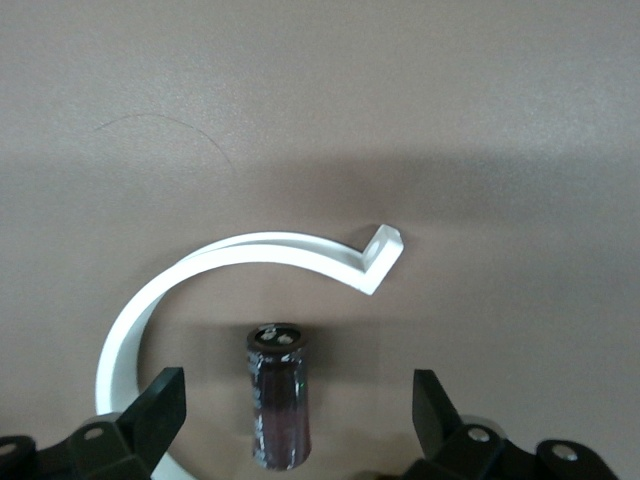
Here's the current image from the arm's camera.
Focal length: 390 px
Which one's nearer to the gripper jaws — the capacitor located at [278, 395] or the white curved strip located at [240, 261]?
The capacitor.
